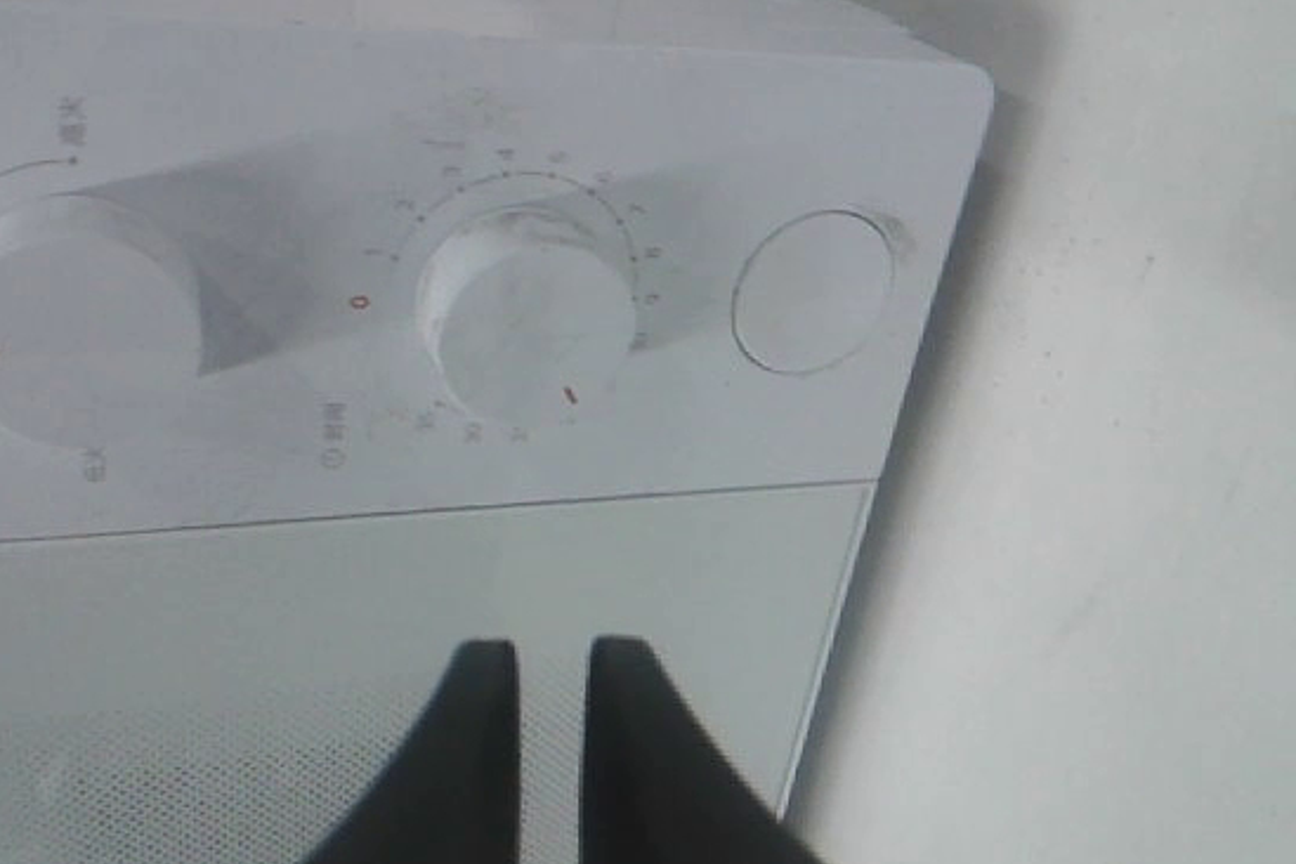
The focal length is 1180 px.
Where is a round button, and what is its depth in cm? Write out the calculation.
Location: (813, 289)
Edges: (773, 369), (851, 213)
Apparent span = √((851 − 773)² + (369 − 213)²) = 174 px
True span ≈ 3.4 cm
Depth = focal length × true span ÷ apparent span = 1180 × 3.4 ÷ 174 = 23.1 cm
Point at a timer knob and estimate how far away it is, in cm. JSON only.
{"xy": [515, 324], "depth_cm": 20.1}
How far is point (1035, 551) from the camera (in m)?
0.243
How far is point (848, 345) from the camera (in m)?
0.244
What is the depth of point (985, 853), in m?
0.260
